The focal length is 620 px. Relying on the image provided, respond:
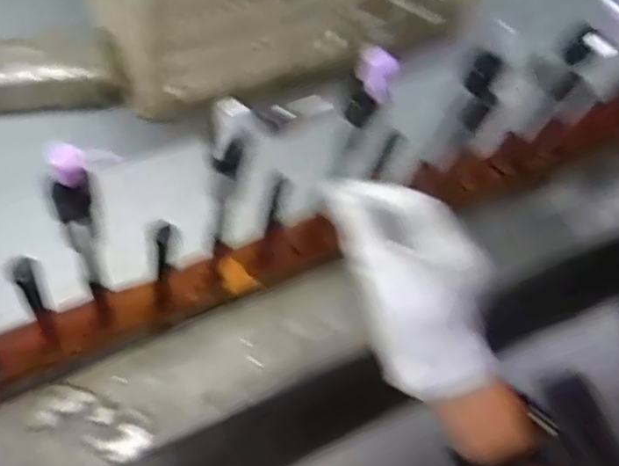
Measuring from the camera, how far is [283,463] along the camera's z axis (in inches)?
32.29

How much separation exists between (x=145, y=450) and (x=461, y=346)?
27.9 centimetres

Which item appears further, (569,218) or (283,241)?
(569,218)

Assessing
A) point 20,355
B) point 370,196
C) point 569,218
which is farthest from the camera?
point 569,218

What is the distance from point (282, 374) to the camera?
1.884 ft

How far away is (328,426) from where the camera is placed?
2.657 feet

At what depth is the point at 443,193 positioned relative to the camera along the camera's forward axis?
0.68 metres

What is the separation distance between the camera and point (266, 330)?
23.34 inches

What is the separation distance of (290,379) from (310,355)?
32 millimetres

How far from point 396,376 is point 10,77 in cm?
48.2

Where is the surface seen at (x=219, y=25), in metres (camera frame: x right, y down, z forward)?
(-0.114, -0.258, 0.751)

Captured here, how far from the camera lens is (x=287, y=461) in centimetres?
81.9

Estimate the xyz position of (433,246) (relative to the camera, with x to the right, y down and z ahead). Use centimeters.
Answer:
(7.4, 0.7, 40.0)

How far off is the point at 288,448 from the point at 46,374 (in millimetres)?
380

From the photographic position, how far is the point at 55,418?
0.52 meters

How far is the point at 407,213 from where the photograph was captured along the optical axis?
0.41 m

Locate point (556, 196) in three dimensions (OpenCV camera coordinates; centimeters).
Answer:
(31.2, -5.0, 85.5)

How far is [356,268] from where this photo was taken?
0.41 metres

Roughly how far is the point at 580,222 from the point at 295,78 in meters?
0.41

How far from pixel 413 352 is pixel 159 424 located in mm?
245

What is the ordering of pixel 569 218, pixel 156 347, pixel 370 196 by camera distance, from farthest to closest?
pixel 569 218
pixel 156 347
pixel 370 196

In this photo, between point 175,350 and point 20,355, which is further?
point 175,350

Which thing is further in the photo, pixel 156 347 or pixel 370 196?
pixel 156 347
